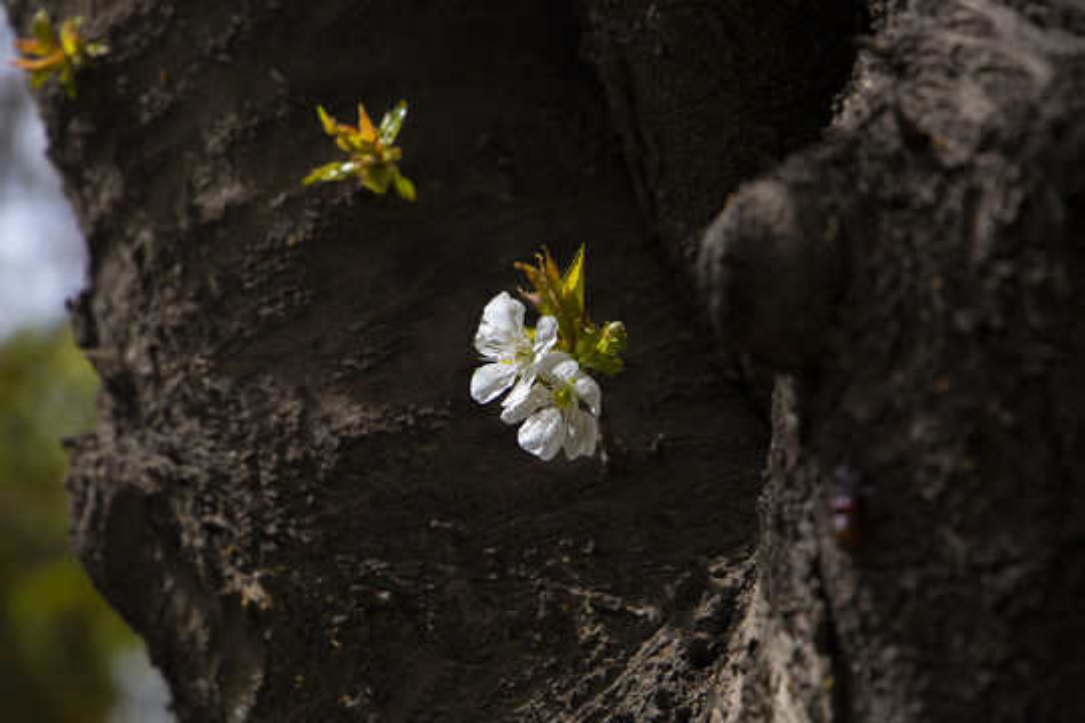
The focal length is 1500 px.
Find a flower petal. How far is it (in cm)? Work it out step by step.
Location: (501, 330)
Endpoints: (495, 360), (507, 294)
Apparent size = √((507 - 495)² + (360 - 294)²) = 67 px
Physical size ≈ 1.8 cm
Distance from the camera = focal length × physical size / apparent size = 1500 × 1.8 / 67 = 40.3 cm
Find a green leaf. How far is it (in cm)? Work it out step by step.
Location: (575, 280)
Endpoints: (577, 306), (581, 244)
Apparent size = √((581 - 577)² + (306 - 244)²) = 62 px
Physical size ≈ 1.7 cm
Distance from the camera = focal length × physical size / apparent size = 1500 × 1.7 / 62 = 41.1 cm
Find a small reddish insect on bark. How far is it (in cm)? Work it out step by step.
Location: (848, 507)
Endpoints: (846, 466), (850, 549)
Apparent size = √((850 - 846)² + (549 - 466)²) = 83 px
Physical size ≈ 1.7 cm
Distance from the camera = focal length × physical size / apparent size = 1500 × 1.7 / 83 = 30.7 cm
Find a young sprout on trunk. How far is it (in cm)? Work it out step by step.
Location: (547, 362)
Endpoints: (543, 250), (553, 456)
Apparent size = √((553 - 543)² + (456 - 250)²) = 206 px
Physical size ≈ 5.5 cm
Distance from the camera = focal length × physical size / apparent size = 1500 × 5.5 / 206 = 40.0 cm
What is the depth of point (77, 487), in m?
0.506
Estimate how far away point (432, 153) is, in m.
0.468
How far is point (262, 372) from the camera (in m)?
0.456
